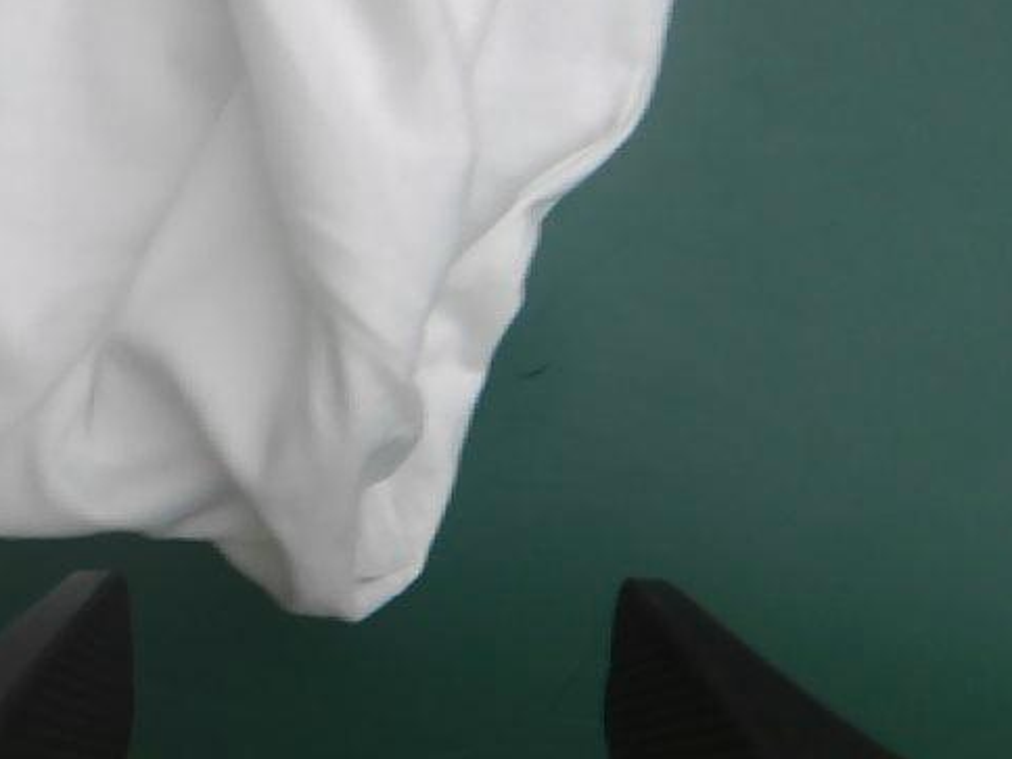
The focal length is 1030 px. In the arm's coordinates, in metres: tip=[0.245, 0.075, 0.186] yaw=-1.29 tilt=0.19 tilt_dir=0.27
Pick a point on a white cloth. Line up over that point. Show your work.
White cloth: pixel (99, 226)
Going straight down, the gripper lands at: (364, 434)
Offset right in the picture ≈ -0.057 m
Offset up in the picture ≈ 0.045 m
Picture right, in the arm's axes = (cos(yaw), sin(yaw)) = (cos(-1.29), sin(-1.29)) = (0.277, -0.961)
Picture up, in the arm's axes = (-sin(yaw), cos(yaw)) = (0.961, 0.277)
Move = offset right * picture right + offset up * picture up = -0.057 * (0.277, -0.961) + 0.045 * (0.961, 0.277) = (0.027, 0.067) m
New position = tip + move = (0.245, 0.075) + (0.027, 0.067) = (0.272, 0.142) m
Distance to move = sqrt(0.027^2 + 0.067^2) = 0.072 m
Lined up before the move (within 0.02 m)? 0.072 >= 0.02, so no
